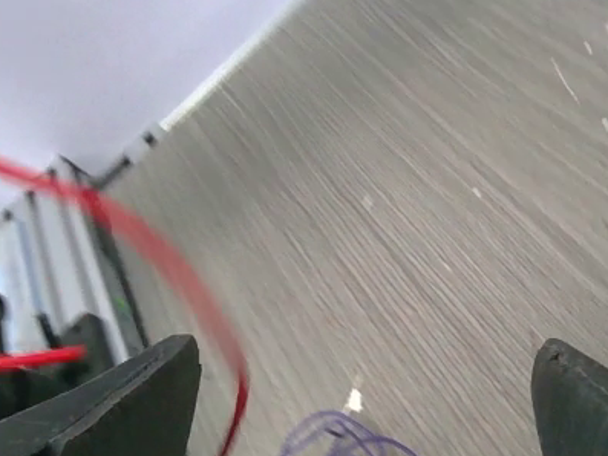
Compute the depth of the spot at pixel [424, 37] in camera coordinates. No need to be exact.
Somewhere near 44 cm.
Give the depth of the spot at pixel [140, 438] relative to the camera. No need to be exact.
Depth: 12 cm.
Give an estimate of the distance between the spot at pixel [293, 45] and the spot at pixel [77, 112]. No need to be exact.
Roughly 22 cm.
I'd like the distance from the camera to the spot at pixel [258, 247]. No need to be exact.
Approximately 43 cm.
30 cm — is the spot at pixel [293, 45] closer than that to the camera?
Nope.
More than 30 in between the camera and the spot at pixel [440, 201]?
Nope.
